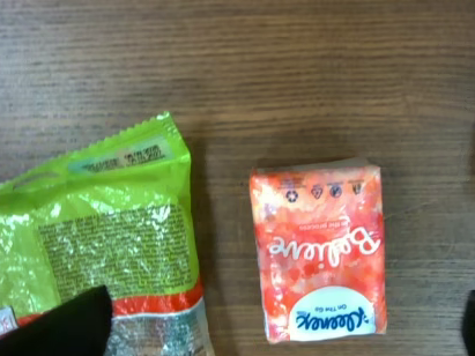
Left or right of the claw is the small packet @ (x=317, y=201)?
right
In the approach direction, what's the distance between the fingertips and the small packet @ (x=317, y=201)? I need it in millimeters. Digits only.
55
